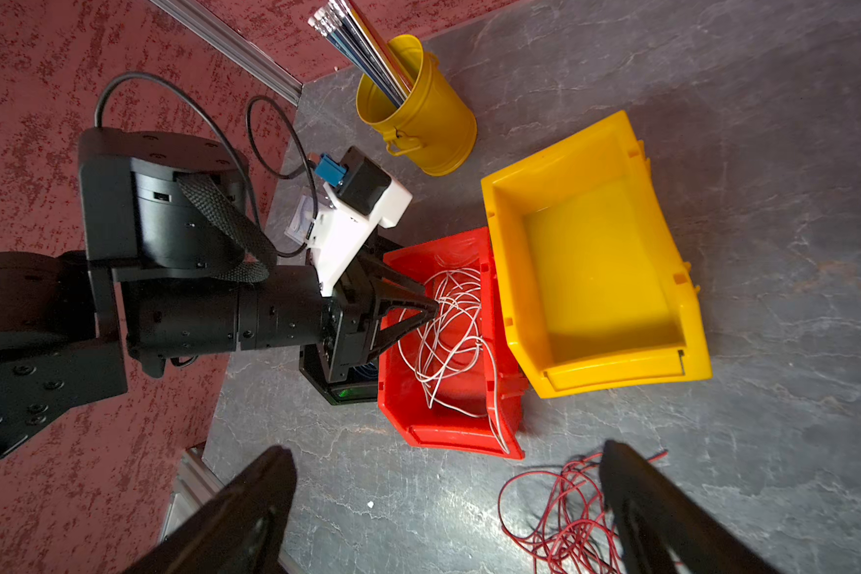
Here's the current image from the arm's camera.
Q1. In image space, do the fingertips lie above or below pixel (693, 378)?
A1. In the picture, the fingertips are below pixel (693, 378).

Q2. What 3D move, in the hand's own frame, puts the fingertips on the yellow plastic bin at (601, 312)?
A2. Move 13.8 cm to the right, 7.0 cm down and 18.7 cm forward.

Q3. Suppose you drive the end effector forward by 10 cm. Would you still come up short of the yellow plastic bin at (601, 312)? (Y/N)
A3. Y

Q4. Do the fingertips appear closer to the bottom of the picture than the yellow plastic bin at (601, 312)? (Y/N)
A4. Y.

